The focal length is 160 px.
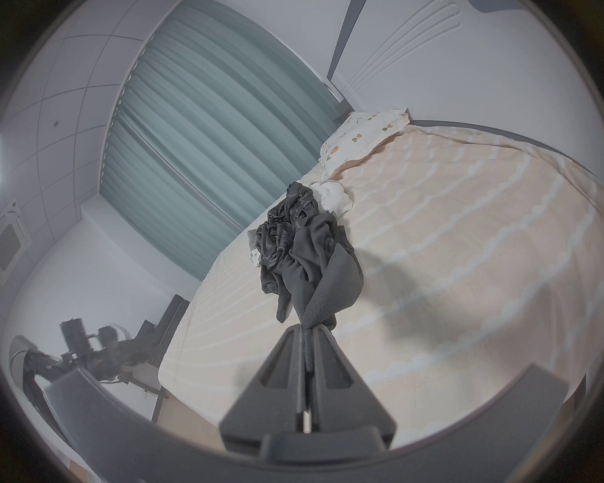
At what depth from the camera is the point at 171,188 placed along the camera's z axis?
65.47 inches

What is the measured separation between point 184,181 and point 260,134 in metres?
1.09

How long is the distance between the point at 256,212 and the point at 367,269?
5.760 ft

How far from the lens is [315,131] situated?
1336mm

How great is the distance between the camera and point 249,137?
1364mm

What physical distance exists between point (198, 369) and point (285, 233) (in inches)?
23.55

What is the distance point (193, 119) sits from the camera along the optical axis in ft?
3.98

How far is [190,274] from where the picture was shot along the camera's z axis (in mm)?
2653

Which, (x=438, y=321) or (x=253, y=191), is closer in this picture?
(x=438, y=321)

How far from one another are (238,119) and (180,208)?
53.52 inches

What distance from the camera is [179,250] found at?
7.531 ft

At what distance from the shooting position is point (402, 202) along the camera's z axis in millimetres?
310

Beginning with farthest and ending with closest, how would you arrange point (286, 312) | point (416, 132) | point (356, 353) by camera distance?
point (416, 132)
point (286, 312)
point (356, 353)

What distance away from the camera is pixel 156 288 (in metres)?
2.10

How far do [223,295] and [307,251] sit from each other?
0.65m

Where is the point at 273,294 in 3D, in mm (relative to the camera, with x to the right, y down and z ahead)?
(-79, 148, 442)

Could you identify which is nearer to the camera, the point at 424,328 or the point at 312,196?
the point at 424,328

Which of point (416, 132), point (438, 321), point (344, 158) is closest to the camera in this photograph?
point (438, 321)

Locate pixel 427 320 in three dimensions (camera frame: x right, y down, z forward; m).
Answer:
(0.149, 0.093, 0.151)

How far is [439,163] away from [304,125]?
1.39m

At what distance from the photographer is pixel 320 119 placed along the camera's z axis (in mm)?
1266

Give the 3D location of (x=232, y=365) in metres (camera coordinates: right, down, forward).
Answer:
(-0.183, 0.328, 0.347)

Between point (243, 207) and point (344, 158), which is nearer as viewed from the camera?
point (344, 158)
